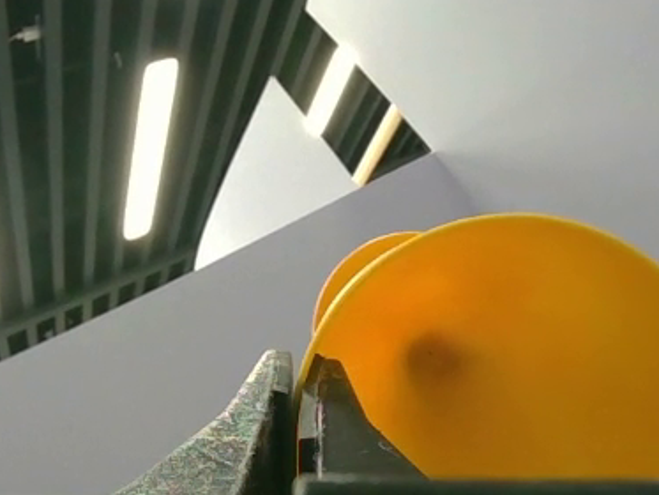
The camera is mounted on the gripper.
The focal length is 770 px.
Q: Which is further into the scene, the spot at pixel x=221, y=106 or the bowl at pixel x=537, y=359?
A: The spot at pixel x=221, y=106
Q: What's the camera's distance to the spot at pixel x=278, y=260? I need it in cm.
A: About 100 cm
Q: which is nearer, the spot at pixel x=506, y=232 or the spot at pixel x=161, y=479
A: The spot at pixel x=161, y=479
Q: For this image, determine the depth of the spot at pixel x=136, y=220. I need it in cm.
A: About 330 cm
